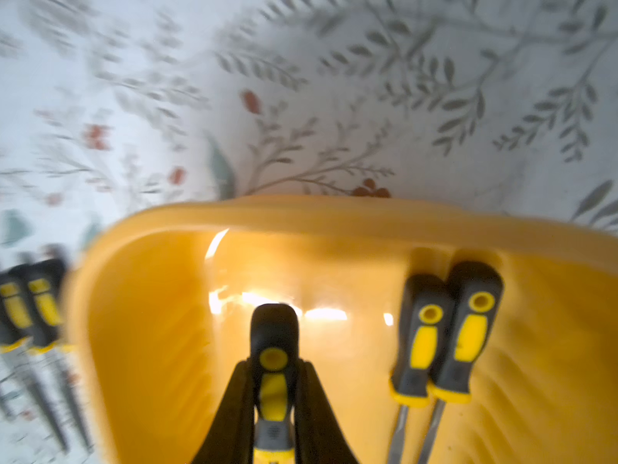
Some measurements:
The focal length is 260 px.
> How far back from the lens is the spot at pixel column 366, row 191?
11.7 cm.
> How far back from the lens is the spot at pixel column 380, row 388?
14.6 cm.
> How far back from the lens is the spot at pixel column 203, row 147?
11.9 cm.
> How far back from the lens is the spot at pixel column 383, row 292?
12.8 cm.
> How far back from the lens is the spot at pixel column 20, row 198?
13.9 cm.
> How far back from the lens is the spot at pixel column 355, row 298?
13.1 cm.
